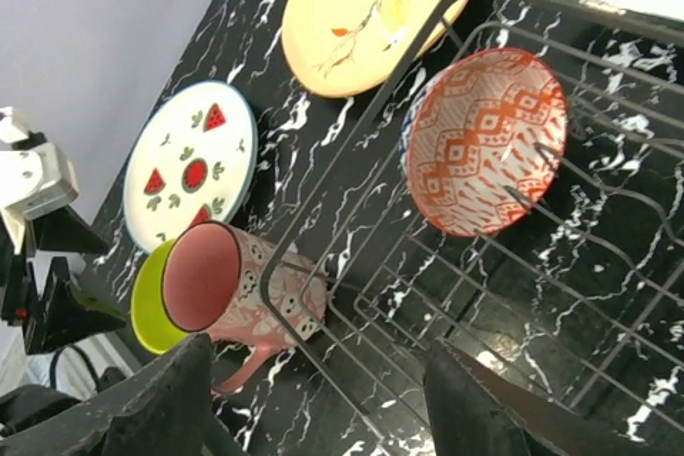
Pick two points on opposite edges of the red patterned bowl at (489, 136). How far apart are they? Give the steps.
True size ≈ 11.8 cm
Edge pixels: (443, 230), (531, 54)
Apparent size = √((531 - 443)² + (230 - 54)²) = 197 px
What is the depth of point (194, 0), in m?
0.698
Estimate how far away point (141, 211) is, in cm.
65.5
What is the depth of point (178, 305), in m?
0.435
